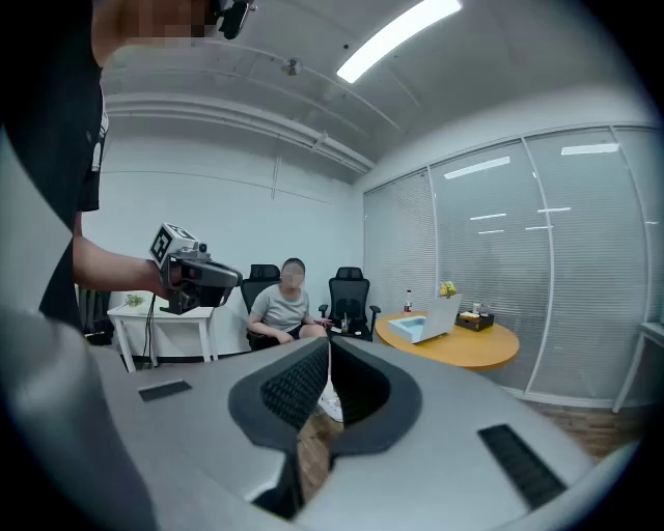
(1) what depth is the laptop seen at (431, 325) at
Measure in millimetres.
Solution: 716
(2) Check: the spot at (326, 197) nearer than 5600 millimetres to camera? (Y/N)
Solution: Y
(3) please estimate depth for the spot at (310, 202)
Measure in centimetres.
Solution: 219.0
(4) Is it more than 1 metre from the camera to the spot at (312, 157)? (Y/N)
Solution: Y
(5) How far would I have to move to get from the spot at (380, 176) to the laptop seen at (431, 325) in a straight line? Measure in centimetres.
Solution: 217.7
